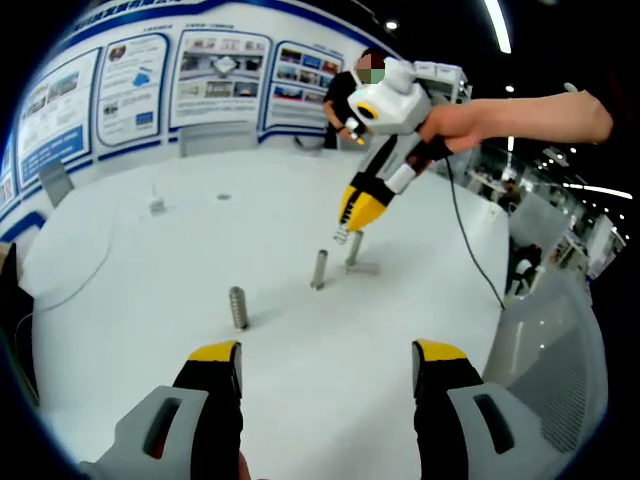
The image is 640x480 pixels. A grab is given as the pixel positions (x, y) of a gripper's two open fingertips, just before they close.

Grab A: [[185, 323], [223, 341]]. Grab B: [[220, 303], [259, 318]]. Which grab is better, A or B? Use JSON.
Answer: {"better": "B", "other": "misses"}

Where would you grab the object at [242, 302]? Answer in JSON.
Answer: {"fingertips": [[226, 302], [254, 318]]}

